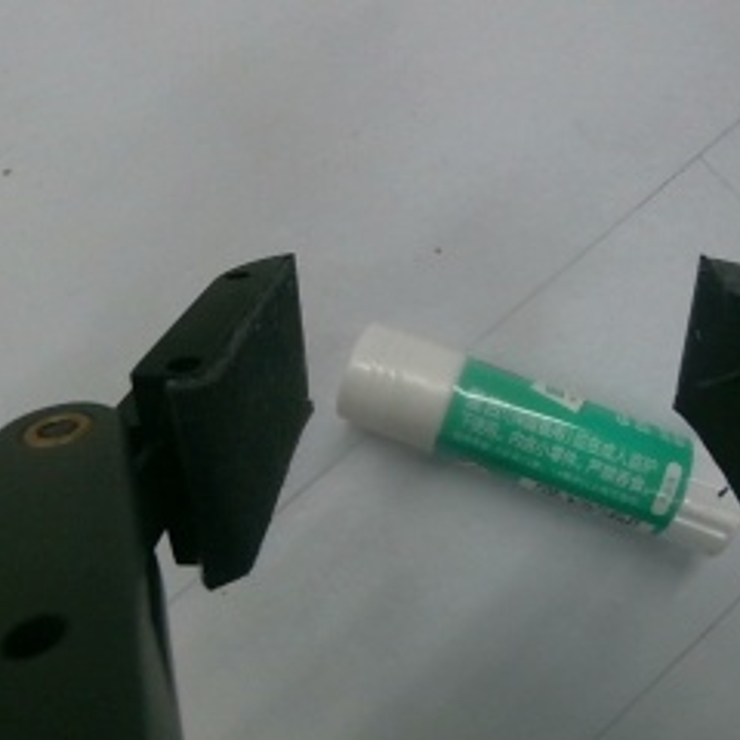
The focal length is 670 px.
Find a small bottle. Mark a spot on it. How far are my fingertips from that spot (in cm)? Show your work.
Where the fingertips would meet: at (480, 341), depth ≈ 10.8 cm
Small bottle: at (479, 414), depth ≈ 15.1 cm
Forward = object depth − fingertip depth = 15.1 − 10.8 = 4.3 cm
Right of the fingertips ≈ 0.2 cm
Down from the fingertips ≈ 1.5 cm
Distance = √(forward² + right² + down²) = √(4.3² + 0.2² + 1.5²) = 4.6 cm
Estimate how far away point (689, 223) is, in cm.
18.4
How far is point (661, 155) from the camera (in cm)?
18.8
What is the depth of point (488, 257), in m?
0.183
